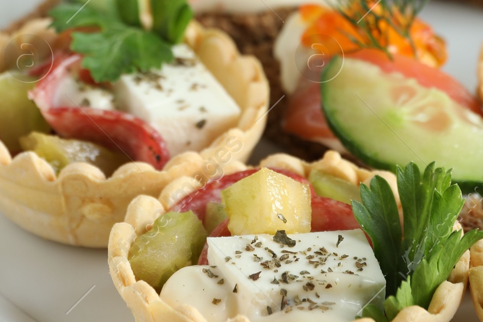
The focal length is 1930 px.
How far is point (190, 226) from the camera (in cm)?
29.3
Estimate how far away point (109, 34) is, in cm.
32.9
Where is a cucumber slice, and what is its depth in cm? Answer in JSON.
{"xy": [421, 130], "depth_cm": 31.8}
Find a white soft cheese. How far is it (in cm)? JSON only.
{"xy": [282, 280], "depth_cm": 27.9}
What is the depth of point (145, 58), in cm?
32.8
